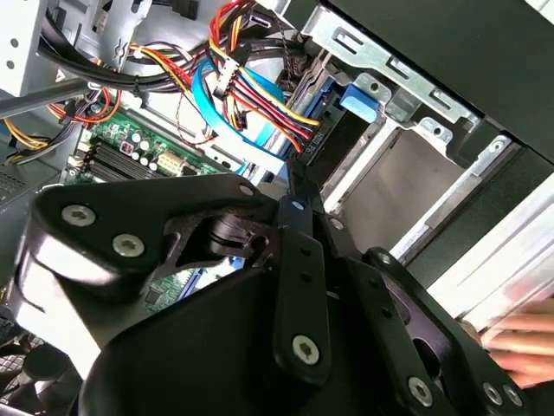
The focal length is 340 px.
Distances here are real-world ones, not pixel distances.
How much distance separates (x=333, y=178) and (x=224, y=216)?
0.08 meters

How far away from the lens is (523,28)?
4.82 inches

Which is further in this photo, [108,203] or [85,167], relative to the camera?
[85,167]

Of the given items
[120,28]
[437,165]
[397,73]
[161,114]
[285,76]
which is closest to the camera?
[397,73]

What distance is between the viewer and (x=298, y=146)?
0.16 m

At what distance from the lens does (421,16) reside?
0.12 metres

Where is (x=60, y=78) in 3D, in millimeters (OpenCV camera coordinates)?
(-156, -92, 245)

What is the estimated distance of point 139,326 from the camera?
0.210ft

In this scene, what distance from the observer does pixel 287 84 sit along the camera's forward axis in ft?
0.88

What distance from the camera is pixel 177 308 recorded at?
7.1 cm

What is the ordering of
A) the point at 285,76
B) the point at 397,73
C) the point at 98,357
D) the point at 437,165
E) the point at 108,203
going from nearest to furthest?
the point at 98,357
the point at 108,203
the point at 397,73
the point at 437,165
the point at 285,76

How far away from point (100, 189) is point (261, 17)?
6.88 inches

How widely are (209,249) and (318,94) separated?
0.09m

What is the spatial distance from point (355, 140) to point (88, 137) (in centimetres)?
26.2

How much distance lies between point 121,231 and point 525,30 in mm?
150

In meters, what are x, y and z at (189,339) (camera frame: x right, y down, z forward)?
(-0.017, 0.025, 0.065)

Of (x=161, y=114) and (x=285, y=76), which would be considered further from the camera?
(x=161, y=114)

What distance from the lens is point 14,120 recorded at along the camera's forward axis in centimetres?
32.4

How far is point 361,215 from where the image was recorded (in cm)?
29.1

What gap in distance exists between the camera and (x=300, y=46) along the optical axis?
249mm

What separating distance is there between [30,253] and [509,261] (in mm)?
432

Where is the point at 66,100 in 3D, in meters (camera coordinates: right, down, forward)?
(-0.168, -0.085, 0.271)

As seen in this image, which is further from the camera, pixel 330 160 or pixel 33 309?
pixel 330 160
